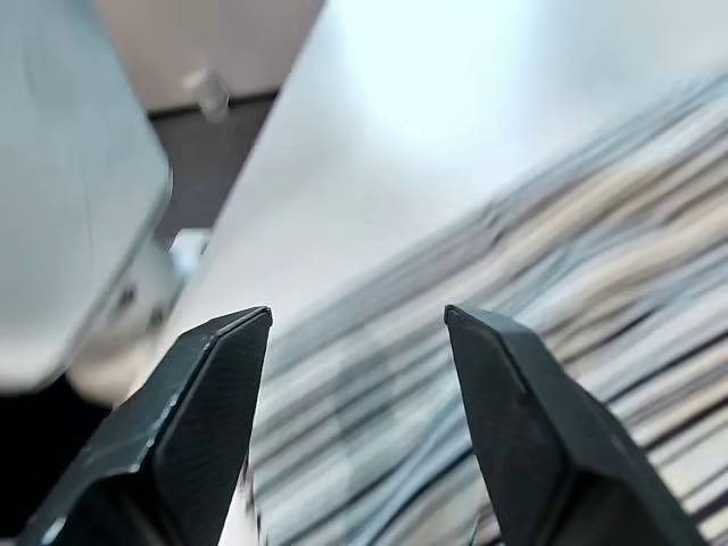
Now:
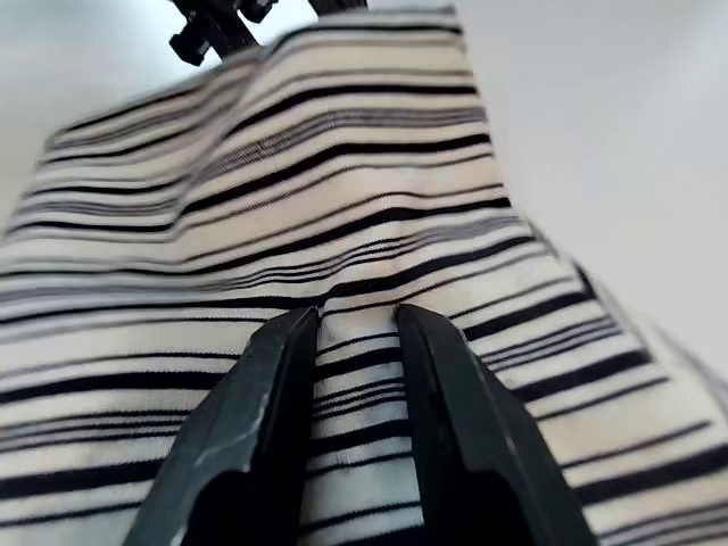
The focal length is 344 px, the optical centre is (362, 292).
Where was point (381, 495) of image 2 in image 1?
out of view
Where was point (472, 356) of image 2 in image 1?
on the gripper
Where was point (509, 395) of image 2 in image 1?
on the gripper
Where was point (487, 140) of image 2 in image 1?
out of view
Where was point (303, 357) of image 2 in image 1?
on the gripper
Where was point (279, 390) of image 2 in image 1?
on the gripper
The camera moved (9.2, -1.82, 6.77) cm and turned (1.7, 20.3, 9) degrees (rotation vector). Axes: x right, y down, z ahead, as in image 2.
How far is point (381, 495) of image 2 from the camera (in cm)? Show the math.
Match in image 1: out of view, so can't triangulate
Depth by eye ~ 7.6 cm
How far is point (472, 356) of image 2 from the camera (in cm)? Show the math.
Match in image 1: it moves with the camera, so can't triangulate
Depth by eye ~ 6.9 cm
